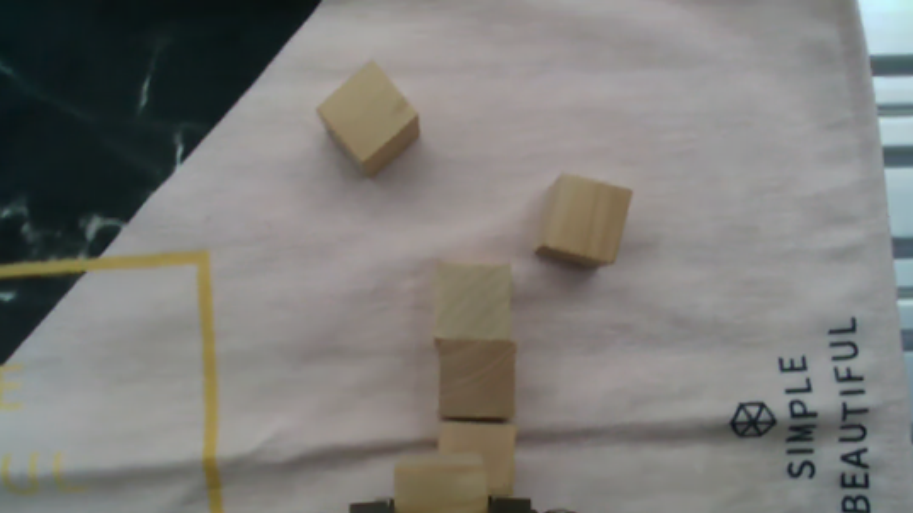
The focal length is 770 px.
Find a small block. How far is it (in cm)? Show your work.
Position in the image: (476, 372)
Edges: (476, 340), (476, 418)
Apparent size = 418 - 340 = 78 px
Real size ≈ 3.0 cm
Depth = focal length * real size / apparent size = 770 * 3.0 / 78 = 29.6 cm
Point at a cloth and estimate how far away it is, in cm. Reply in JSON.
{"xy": [692, 101], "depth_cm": 33.3}
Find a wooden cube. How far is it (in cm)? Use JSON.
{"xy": [488, 439], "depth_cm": 29.9}
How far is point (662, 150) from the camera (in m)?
0.33
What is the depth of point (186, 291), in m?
0.33
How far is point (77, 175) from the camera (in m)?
0.33
